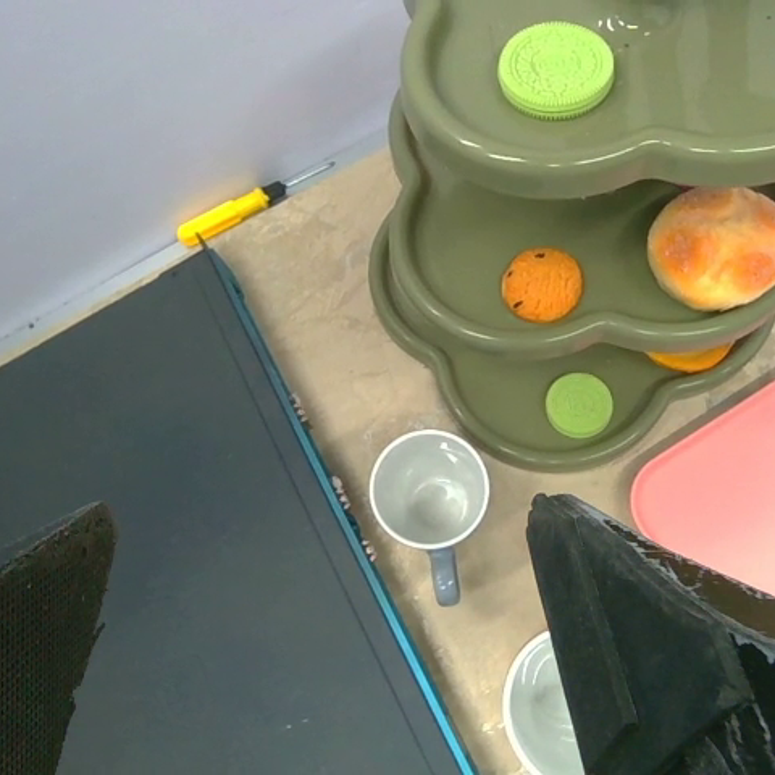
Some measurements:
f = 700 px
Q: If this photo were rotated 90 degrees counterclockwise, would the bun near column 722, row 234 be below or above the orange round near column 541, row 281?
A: above
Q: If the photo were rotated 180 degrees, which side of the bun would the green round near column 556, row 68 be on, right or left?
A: right
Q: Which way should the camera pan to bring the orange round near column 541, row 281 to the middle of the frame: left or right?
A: right
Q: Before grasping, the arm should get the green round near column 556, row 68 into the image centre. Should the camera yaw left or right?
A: right
